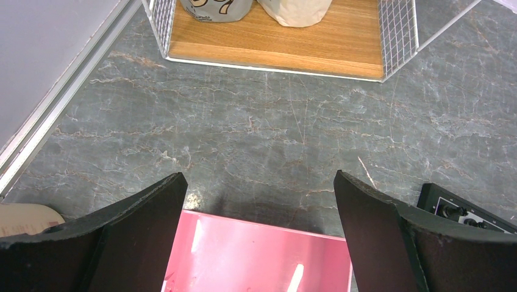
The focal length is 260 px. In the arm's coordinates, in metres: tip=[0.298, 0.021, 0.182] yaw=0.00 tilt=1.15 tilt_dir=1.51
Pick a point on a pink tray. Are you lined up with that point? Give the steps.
Pink tray: pixel (234, 255)
Spot straight below the gripper: (239, 200)
Offset right in the picture ≈ -0.005 m
Offset up in the picture ≈ -0.061 m
Picture right, in the arm's axes = (cos(yaw), sin(yaw)) = (cos(0.00), sin(0.00)) = (1.000, 0.000)
Picture up, in the arm's axes = (-sin(yaw), cos(yaw)) = (0.000, 1.000)
Move = offset right · picture right + offset up · picture up = -0.005 · (1.000, 0.000) + (-0.061) · (0.000, 1.000) = (-0.005, -0.061) m
Goal = tip + move = (0.298, 0.021) + (-0.005, -0.061) = (0.293, -0.040) m
Distance to move = √((-0.005)² + (-0.061)²) = 0.061 m
Lined up (within 0.02 m)? 0.061 ≥ 0.02, so no
